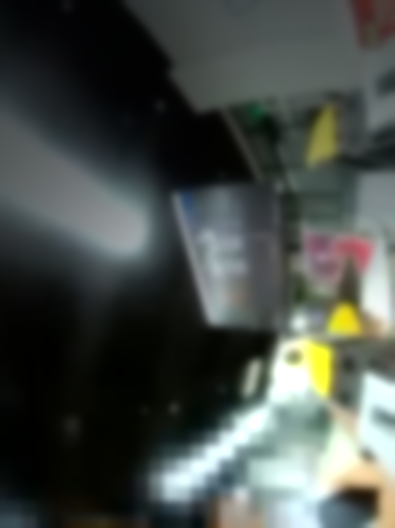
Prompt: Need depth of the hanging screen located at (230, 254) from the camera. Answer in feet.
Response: 2.6

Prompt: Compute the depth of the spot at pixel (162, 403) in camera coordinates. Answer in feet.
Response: 8.8

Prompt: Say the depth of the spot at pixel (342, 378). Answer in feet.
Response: 0.2

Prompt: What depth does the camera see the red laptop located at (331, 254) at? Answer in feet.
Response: 2.2

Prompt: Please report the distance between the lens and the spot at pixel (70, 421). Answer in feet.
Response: 5.5

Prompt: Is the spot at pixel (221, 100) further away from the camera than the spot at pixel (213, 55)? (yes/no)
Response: yes

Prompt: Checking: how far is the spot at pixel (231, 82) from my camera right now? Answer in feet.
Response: 7.1

